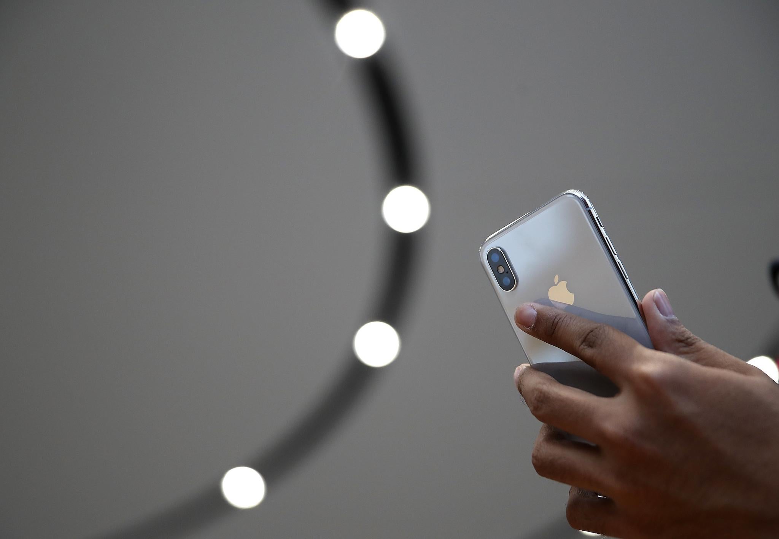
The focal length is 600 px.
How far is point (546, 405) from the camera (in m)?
0.276
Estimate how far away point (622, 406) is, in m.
0.256
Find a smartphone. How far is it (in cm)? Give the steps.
Position in the image: (563, 281)
Edge pixels: (533, 211), (611, 395)
Apparent span = sqrt((611 - 533)**2 + (395 - 211)**2) = 200 px
Actual span ~ 11.8 cm
Depth = focal length * actual span / apparent span = 600 * 11.8 / 200 = 35.4 cm
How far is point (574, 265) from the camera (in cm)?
35.2
